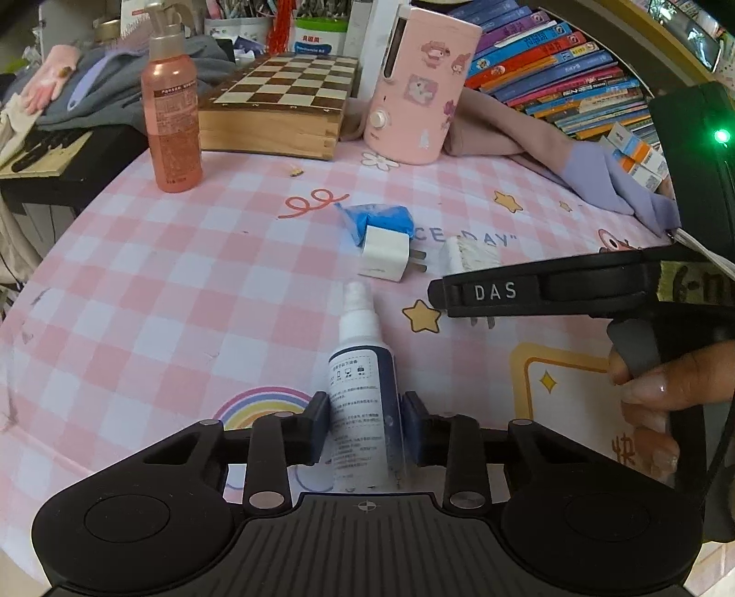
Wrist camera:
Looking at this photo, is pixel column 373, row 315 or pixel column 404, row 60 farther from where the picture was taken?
pixel column 404, row 60
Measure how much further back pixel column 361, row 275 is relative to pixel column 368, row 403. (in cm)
~9.4 centimetres
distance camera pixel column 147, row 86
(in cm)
~16.3 centimetres
